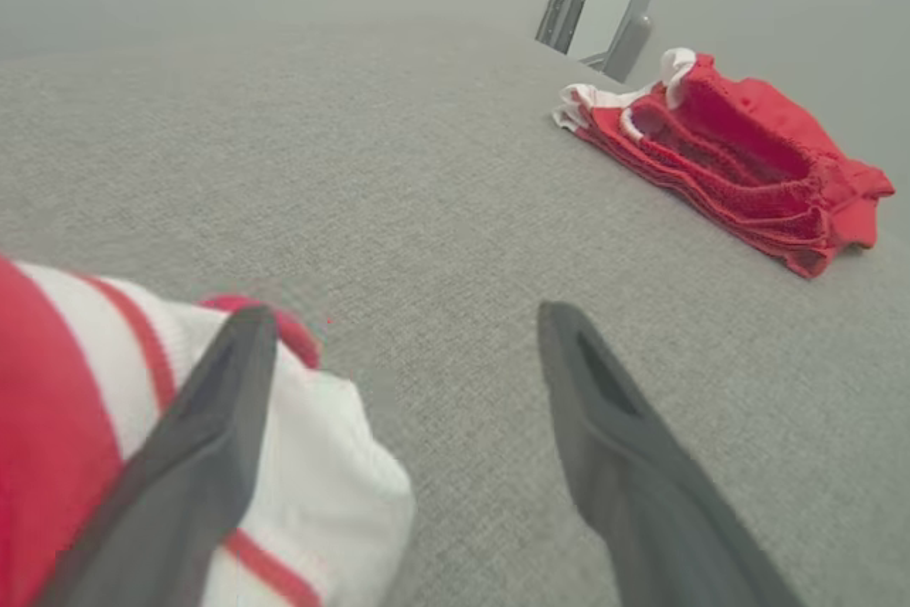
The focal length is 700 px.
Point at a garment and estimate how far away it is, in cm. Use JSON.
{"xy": [710, 135], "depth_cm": 36.4}
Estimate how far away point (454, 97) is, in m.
0.380
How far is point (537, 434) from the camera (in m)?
0.203
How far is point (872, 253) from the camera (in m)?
0.379
